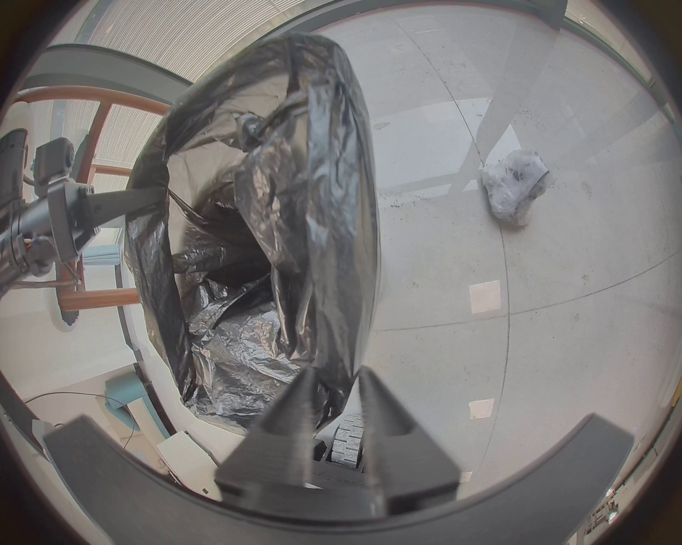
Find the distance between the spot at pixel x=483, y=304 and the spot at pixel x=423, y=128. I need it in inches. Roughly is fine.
13
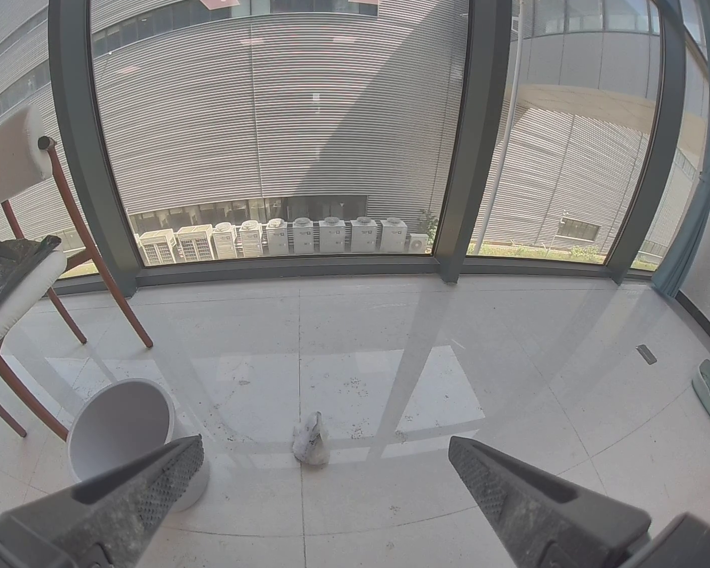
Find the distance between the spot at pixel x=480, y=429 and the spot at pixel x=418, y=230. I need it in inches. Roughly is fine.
35
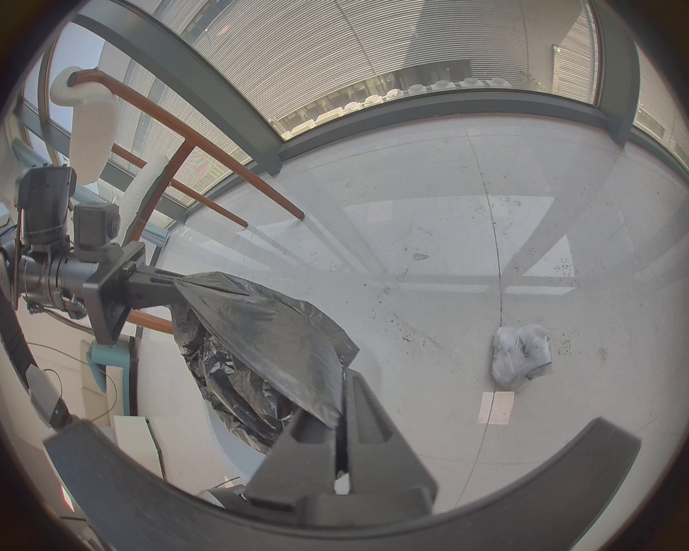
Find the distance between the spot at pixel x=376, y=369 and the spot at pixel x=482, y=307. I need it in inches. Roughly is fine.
9
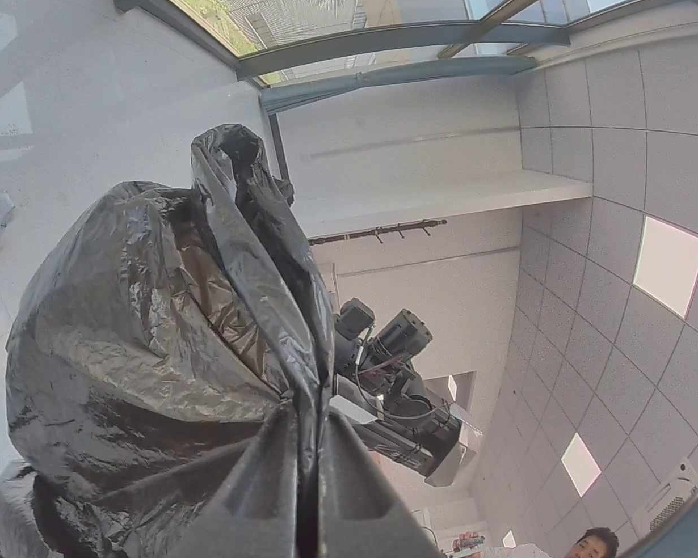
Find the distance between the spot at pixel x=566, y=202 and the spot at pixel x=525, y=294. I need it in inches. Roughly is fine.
54
